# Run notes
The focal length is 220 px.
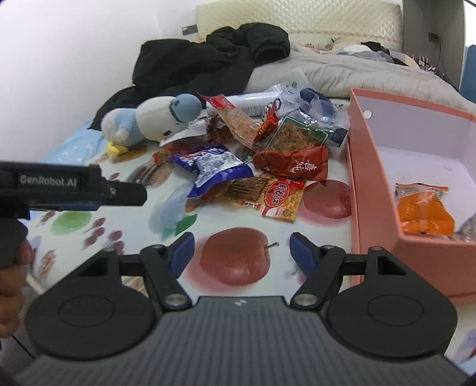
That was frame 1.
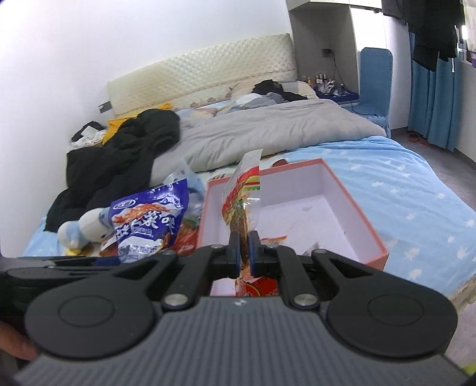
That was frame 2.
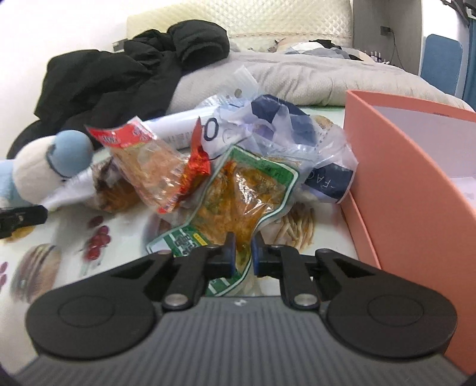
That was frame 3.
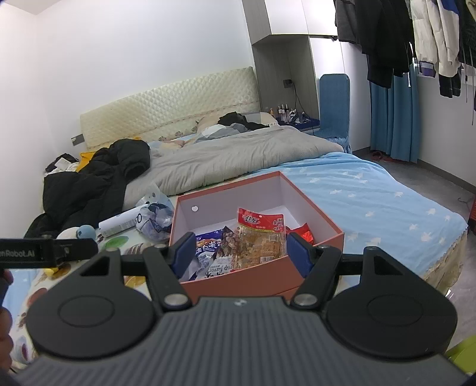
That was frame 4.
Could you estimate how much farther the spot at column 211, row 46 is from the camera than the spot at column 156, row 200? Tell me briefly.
107.5 centimeters.
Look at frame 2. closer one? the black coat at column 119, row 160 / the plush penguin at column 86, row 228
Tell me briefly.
Looks like the plush penguin.
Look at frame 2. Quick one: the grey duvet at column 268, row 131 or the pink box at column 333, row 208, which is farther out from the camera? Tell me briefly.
That would be the grey duvet.
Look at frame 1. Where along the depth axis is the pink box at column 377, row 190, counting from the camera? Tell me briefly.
16.0 centimeters, roughly.
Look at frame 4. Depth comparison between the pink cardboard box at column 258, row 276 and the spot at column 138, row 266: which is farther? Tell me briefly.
The pink cardboard box at column 258, row 276 is further.
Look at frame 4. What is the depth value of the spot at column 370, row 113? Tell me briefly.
It's roughly 201.6 centimeters from the lens.
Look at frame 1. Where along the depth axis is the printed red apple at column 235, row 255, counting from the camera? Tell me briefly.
It's roughly 24.8 centimeters from the lens.
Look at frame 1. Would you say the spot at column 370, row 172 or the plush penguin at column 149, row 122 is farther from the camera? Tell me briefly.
The plush penguin at column 149, row 122 is more distant.
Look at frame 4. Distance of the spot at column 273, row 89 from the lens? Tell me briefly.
Depth: 208.3 centimeters.
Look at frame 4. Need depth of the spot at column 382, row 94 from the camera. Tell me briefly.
It's 179.0 centimeters away.
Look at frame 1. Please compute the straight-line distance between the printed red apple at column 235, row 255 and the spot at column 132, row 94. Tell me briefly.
Best guess: 70.5 centimeters.
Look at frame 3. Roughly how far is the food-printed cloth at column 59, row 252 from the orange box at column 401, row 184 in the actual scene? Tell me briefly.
roughly 34.0 centimeters
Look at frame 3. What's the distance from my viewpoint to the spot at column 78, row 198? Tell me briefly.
Estimated at 19.3 centimeters.
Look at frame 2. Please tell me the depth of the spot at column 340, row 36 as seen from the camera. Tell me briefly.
About 147.6 centimeters from the camera.
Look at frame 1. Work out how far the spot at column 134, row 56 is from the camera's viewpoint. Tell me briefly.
Looks like 148.5 centimeters.
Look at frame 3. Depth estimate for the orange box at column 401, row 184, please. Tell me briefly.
Depth: 10.9 centimeters.
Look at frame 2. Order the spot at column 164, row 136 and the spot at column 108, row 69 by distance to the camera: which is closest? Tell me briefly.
The spot at column 164, row 136 is nearer.
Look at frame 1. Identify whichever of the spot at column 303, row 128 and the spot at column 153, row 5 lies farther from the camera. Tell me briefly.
The spot at column 153, row 5 is deeper.
